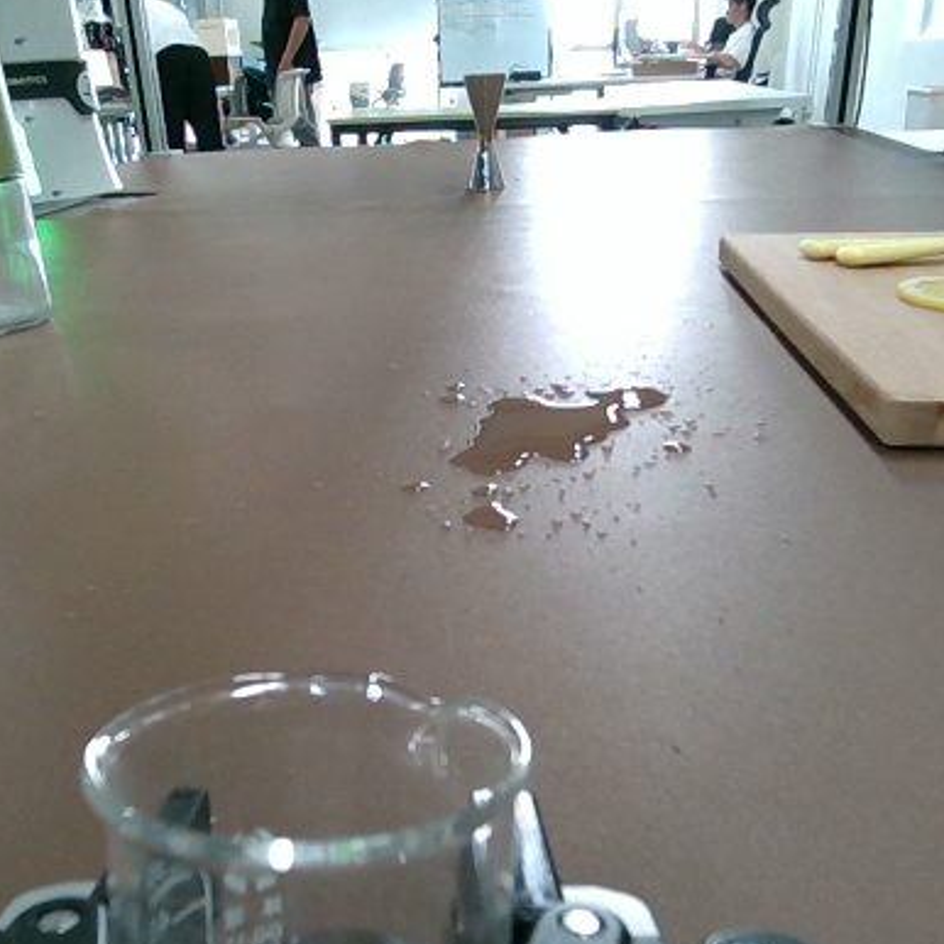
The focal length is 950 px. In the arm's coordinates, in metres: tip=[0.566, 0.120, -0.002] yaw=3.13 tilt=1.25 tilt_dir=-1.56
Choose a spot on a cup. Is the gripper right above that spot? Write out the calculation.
Cup: at (262, 810)
Spot straight below the gripper: (354, 876)
Gap right in the image: about -0.018 m
Gap up in the image: about 0.019 m
Image right, in the arm's axes = (cos(yaw), sin(yaw)) = (cos(3.13), sin(3.13)) = (-1.000, 0.012)
Image up, in the arm's axes = (-sin(yaw), cos(yaw)) = (-0.012, -1.000)
Move = gap right * image right + gap up * image up = -0.018 * (-1.000, 0.012) + 0.019 * (-0.012, -1.000) = (0.018, -0.019) m
Goal = tip + move = (0.566, 0.120) + (0.018, -0.019) = (0.584, 0.101) m
Distance to move = sqrt(0.018^2 + (-0.019)^2) = 0.026 m
Lined up (within 0.02 m)? 0.026 >= 0.02, so no
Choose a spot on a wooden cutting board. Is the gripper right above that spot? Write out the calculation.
Wooden cutting board: at (935, 380)
Spot straight below the gripper: (354, 876)
Gap right in the image: about 0.202 m
Gap up in the image: about 0.196 m
Image right, in the arm's axes = (cos(yaw), sin(yaw)) = (cos(3.13), sin(3.13)) = (-1.000, 0.012)
Image up, in the arm's axes = (-sin(yaw), cos(yaw)) = (-0.012, -1.000)
Move = gap right * image right + gap up * image up = 0.202 * (-1.000, 0.012) + 0.196 * (-0.012, -1.000) = (-0.204, -0.194) m
Goal = tip + move = (0.566, 0.120) + (-0.204, -0.194) = (0.362, -0.074) m
Distance to move = sqrt((-0.204)^2 + (-0.194)^2) = 0.282 m
Lined up (within 0.02 m)? 0.282 >= 0.02, so no
